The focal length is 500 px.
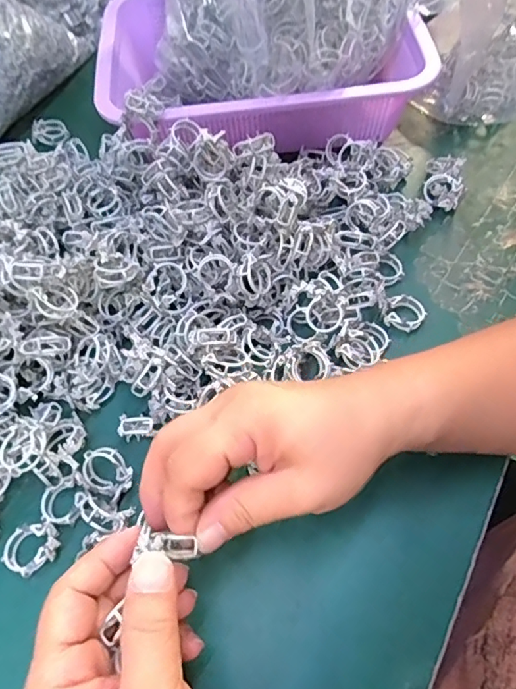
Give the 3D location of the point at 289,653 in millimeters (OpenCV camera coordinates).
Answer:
(16, 159, 257)

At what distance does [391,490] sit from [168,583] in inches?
5.80

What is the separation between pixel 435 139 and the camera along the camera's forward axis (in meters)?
0.439

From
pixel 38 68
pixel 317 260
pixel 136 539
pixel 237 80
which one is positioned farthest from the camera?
pixel 38 68

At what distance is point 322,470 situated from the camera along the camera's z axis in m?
0.212

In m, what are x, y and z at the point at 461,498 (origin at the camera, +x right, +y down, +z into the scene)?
(0.117, 0.088, 0.286)

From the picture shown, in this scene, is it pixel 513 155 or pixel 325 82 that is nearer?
pixel 325 82

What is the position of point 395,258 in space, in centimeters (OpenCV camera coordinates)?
(10.2, -6.4, 36.8)

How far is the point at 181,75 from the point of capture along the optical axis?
413 millimetres

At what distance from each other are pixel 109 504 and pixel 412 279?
10.21 inches

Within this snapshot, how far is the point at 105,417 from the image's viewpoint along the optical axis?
1.079ft

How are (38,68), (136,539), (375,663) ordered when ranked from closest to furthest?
(136,539) < (375,663) < (38,68)

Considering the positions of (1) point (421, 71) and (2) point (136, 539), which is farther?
(1) point (421, 71)

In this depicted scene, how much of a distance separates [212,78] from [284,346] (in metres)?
0.232

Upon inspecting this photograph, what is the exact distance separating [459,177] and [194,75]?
0.227 meters

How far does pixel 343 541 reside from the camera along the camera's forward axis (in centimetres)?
28.1

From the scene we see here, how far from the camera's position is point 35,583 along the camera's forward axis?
0.283 metres

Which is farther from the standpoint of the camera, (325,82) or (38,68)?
(38,68)

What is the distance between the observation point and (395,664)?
0.827 ft

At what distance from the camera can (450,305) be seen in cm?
35.4

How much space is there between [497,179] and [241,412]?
0.329 m

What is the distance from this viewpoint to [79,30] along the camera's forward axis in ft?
1.710

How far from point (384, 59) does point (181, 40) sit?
0.560ft
